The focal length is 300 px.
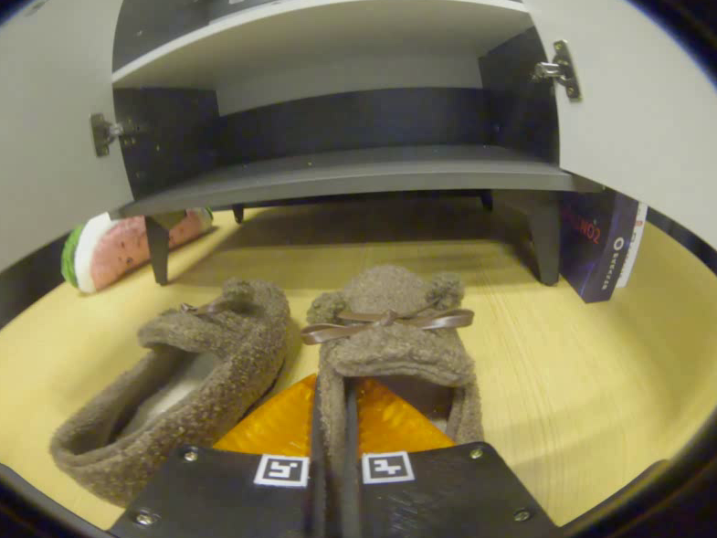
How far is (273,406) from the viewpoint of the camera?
108 mm

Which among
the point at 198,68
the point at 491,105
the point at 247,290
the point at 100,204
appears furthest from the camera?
the point at 491,105

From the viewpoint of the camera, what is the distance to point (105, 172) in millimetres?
217

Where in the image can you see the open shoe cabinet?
(348, 169)

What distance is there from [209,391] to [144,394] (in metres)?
0.056

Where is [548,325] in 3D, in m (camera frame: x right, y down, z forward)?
(0.167, 0.057, 0.214)

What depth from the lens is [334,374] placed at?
0.412ft

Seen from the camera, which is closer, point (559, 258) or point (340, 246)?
point (559, 258)

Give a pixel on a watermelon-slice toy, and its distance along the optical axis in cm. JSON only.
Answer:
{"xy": [124, 247], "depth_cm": 34.9}

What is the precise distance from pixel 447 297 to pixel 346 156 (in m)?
0.275

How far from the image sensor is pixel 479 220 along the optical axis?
445 millimetres

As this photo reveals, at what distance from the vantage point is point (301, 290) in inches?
12.00

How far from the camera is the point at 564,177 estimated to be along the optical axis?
18.9cm

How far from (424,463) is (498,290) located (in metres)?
0.244

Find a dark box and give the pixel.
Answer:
[598, 242]

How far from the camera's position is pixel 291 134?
0.466 meters

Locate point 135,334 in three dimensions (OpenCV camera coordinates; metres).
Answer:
(-0.236, 0.084, 0.240)

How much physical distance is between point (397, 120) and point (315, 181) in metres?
0.322

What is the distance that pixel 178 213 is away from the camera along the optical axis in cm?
28.9

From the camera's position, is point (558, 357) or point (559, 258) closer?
point (558, 357)
